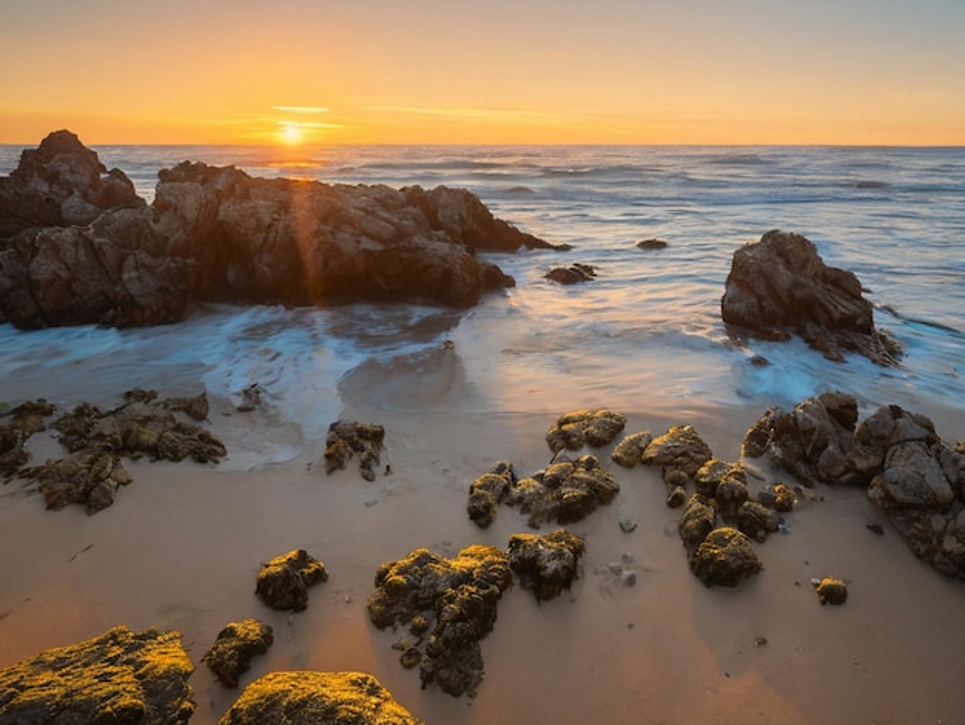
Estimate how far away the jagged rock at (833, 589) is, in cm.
478.5
